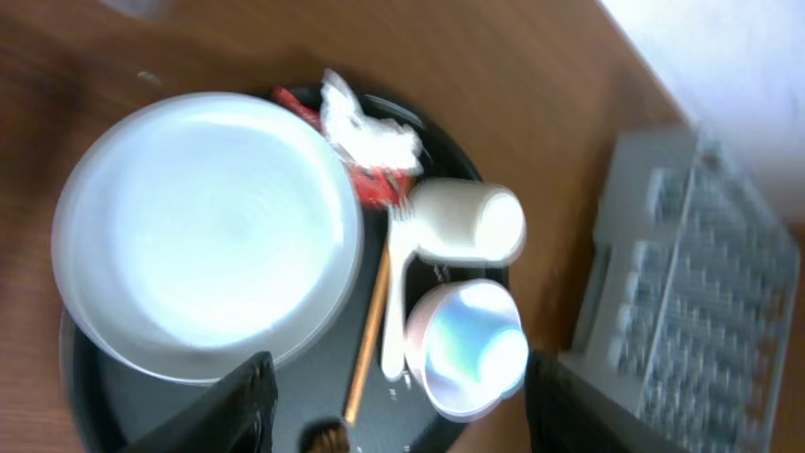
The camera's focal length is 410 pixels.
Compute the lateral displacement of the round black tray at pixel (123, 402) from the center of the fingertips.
17.5 cm to the left
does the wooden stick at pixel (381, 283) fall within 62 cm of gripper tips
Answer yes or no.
yes
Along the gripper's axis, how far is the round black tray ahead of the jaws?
10.8 cm
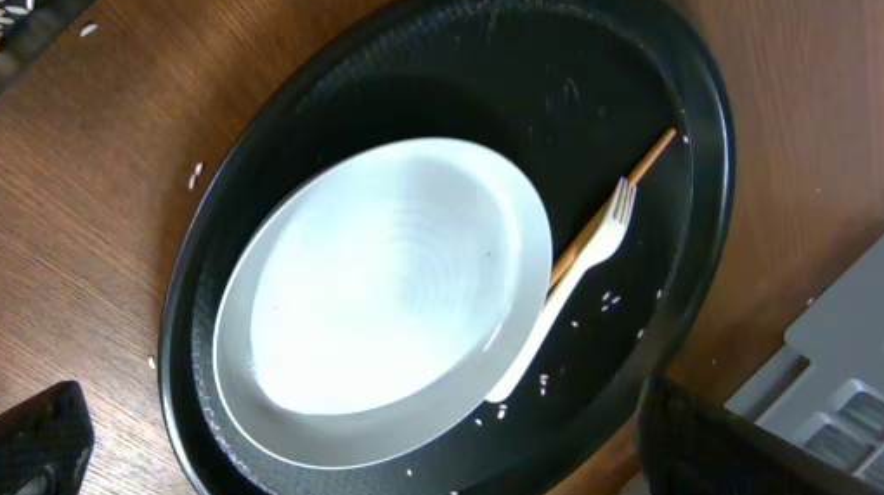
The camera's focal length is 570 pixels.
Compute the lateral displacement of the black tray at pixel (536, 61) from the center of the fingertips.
8.3 cm to the right
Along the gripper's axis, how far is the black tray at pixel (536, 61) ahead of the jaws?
21.2 cm
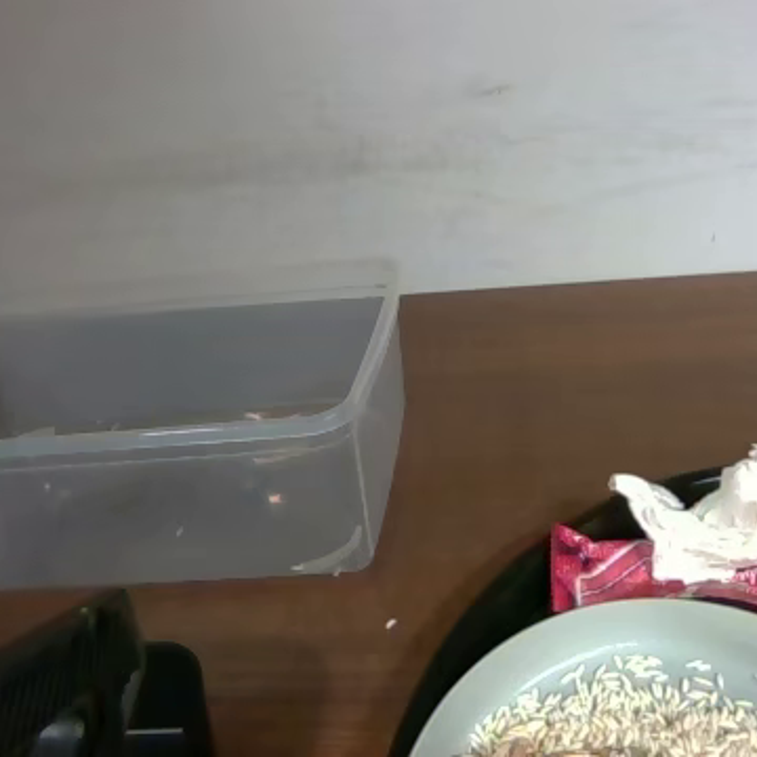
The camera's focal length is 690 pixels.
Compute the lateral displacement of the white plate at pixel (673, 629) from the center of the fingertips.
7.9 cm to the right
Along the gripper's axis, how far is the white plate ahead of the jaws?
13.0 cm
